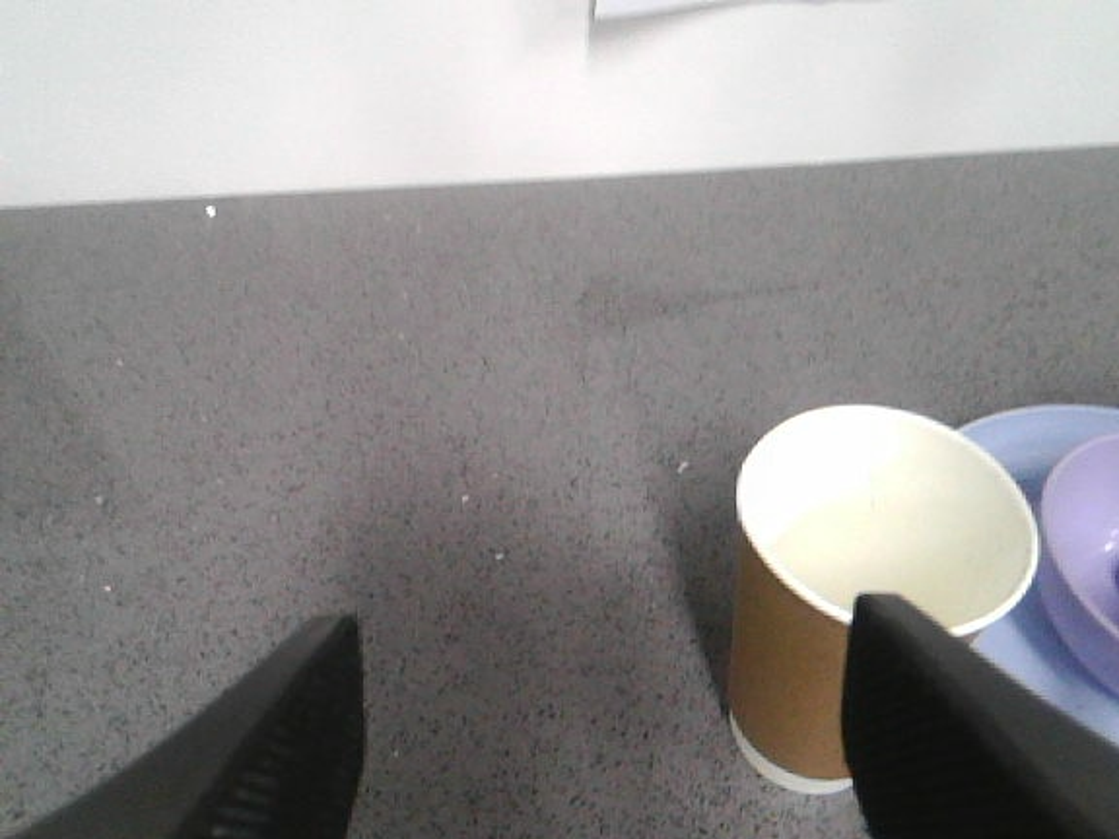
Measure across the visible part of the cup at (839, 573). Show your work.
Actual size: about 12.5 cm
Opposite edges: (729, 693), (965, 438)
Size in the image = sqrt((965 - 729)^2 + (693 - 438)^2) = 347 px
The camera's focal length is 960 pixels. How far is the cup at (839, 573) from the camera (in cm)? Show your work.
Depth = focal length * actual size / size in the image = 960 * 12.5 / 347 = 34.6 cm
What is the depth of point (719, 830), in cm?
34.4
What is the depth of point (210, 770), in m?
0.080
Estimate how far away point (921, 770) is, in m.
0.093
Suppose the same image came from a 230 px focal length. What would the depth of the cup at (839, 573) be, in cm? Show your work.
Depth = focal length * actual size / size in the image = 230 * 12.5 / 347 = 8.3 cm
